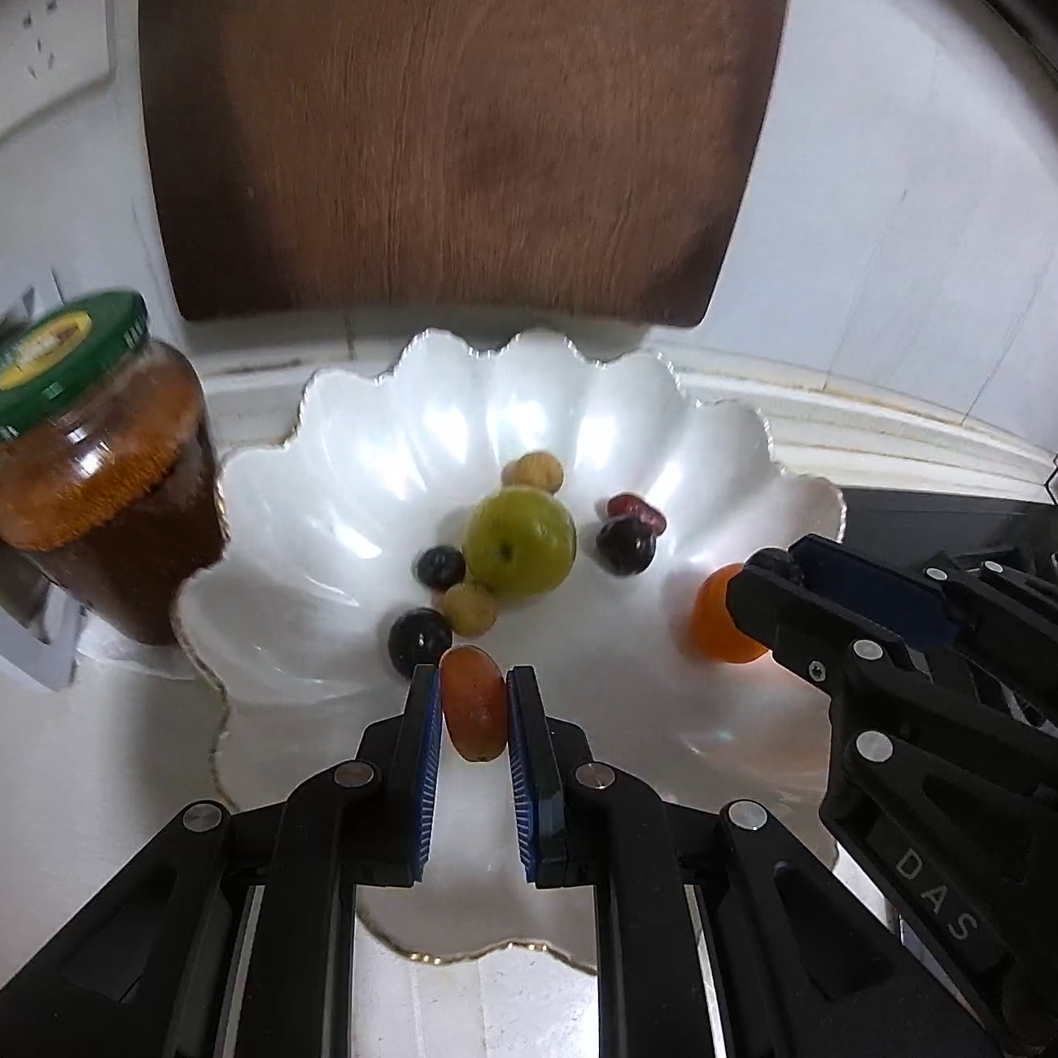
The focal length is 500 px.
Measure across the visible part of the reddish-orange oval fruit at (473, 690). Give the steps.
True size ≈ 2.9 cm
Opposite edges: (469, 645), (480, 761)
Size in pixels = √((480 - 469)² + (761 - 645)²) = 117 px
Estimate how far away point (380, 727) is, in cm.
9.8
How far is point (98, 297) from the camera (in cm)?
13.1
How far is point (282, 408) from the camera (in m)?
0.275
